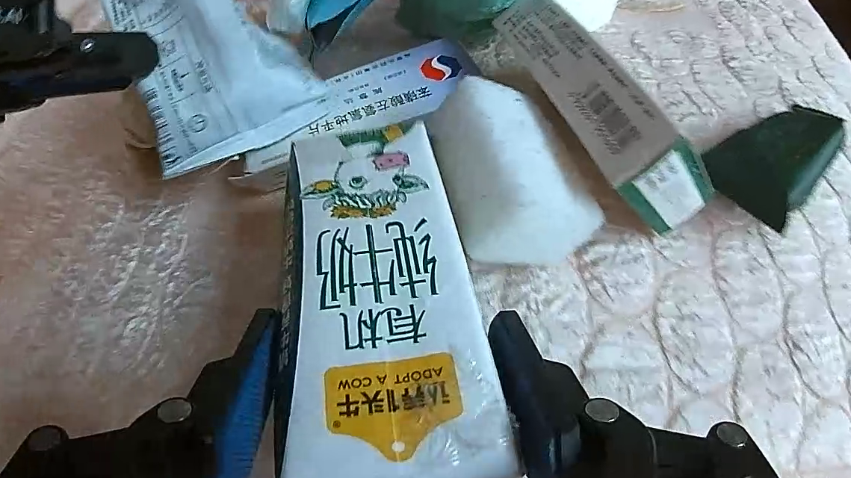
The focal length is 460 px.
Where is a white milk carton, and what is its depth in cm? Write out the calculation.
Location: (391, 308)
Edge pixels: (279, 341), (479, 310)
Size in the image = sqrt((479 - 279)^2 + (341 - 310)^2) = 202 px
True size: about 4.6 cm
Depth = focal length * true size / size in the image = 460 * 4.6 / 202 = 10.5 cm
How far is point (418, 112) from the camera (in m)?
0.186
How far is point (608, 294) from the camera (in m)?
0.140
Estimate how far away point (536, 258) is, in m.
0.143
